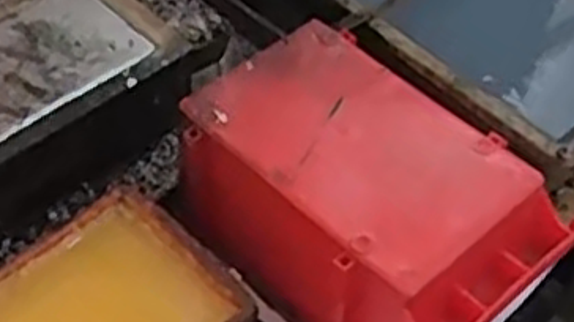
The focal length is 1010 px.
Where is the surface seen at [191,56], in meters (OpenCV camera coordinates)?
(-0.072, -0.079, 0.758)

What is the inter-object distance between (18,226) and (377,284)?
0.282m

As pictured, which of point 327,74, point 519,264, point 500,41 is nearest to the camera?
point 519,264

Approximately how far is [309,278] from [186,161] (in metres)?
0.119

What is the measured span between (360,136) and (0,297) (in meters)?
0.248

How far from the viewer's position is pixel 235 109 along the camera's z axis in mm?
673

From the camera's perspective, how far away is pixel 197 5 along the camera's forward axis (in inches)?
31.04

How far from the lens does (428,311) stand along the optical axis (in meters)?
0.621

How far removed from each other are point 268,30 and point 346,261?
31.6 cm

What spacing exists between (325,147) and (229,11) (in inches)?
10.34

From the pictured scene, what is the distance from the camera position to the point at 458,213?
0.621m

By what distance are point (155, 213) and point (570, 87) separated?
0.814 m

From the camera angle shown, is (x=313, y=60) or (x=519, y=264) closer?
(x=519, y=264)

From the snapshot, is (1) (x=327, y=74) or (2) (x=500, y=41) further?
(2) (x=500, y=41)

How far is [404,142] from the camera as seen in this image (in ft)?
2.142

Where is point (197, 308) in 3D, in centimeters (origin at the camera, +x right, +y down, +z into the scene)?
(-5.5, 9.1, 63.1)

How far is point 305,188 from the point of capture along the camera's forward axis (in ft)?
2.071

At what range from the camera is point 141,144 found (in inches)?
30.67

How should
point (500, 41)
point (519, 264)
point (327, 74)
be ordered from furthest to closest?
point (500, 41) > point (327, 74) > point (519, 264)

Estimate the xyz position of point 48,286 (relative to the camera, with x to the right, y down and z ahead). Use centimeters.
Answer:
(-15.0, 7.9, 64.0)

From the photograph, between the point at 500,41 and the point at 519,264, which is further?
the point at 500,41

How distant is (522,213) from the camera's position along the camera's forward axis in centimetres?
63.6

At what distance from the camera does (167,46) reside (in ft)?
2.461
